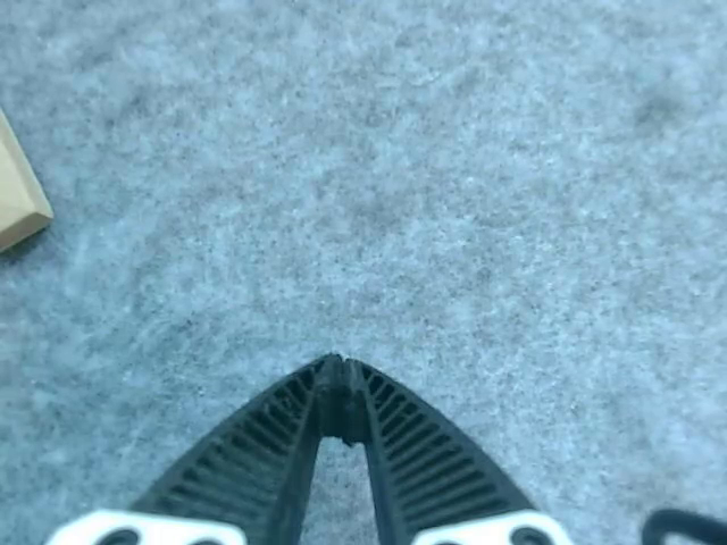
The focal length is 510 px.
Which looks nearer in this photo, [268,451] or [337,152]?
[268,451]

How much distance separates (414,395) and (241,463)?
37 millimetres

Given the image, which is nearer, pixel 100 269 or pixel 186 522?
pixel 186 522

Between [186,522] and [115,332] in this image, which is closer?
[186,522]

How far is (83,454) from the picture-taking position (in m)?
0.133

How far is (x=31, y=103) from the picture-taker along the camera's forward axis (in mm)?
149

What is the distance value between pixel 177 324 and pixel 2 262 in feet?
0.175

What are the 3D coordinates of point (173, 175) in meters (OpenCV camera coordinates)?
(-0.057, -0.027, 0.144)

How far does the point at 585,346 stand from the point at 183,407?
0.346 ft

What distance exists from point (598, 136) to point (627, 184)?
0.60 inches

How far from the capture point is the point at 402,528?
0.078 metres

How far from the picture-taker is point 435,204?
0.140 m

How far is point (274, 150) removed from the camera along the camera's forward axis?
0.144 metres

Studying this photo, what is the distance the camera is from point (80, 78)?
15.0 centimetres

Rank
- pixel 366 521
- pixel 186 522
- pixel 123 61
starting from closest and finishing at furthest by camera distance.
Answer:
pixel 186 522
pixel 366 521
pixel 123 61

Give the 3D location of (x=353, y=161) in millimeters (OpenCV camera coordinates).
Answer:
(-6, -31, 143)

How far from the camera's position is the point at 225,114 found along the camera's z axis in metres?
0.146

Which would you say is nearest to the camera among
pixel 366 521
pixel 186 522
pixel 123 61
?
pixel 186 522

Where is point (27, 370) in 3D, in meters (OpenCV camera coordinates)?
(-0.093, 0.026, 0.137)

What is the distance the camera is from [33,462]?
0.437ft

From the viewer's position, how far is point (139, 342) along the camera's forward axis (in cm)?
13.7

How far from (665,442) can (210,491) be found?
0.355 ft

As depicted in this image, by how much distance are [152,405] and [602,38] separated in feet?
0.520
